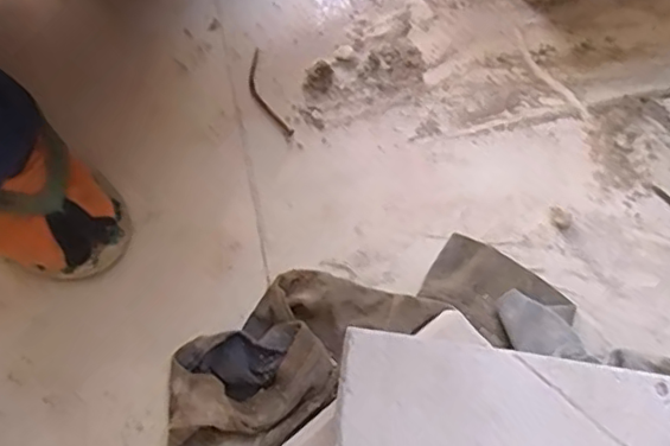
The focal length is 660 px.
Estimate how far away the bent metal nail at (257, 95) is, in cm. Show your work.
Edge pixels: (254, 49), (292, 136)
Real size: about 8.8 cm
Size in the image = sqrt((292 - 254)^2 + (136 - 49)^2) = 95 px
Depth = focal length * real size / size in the image = 660 * 8.8 / 95 = 61.1 cm
